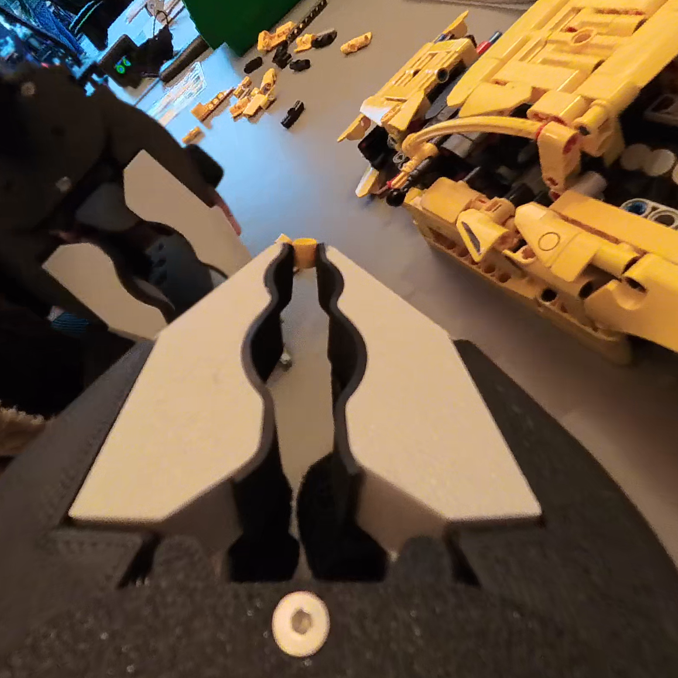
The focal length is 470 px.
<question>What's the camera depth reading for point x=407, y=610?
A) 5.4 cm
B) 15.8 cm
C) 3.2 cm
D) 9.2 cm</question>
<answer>A) 5.4 cm</answer>
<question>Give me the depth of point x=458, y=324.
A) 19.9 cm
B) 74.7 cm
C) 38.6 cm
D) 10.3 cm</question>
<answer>A) 19.9 cm</answer>
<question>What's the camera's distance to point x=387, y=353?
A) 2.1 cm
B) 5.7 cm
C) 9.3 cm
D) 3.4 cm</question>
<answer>C) 9.3 cm</answer>
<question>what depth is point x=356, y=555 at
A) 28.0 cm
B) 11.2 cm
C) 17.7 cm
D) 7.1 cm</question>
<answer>C) 17.7 cm</answer>
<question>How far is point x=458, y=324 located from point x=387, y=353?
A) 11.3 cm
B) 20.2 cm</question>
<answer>A) 11.3 cm</answer>
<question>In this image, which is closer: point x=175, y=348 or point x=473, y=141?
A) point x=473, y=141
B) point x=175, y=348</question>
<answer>B) point x=175, y=348</answer>
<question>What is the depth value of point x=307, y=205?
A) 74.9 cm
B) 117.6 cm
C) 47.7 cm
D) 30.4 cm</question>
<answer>D) 30.4 cm</answer>
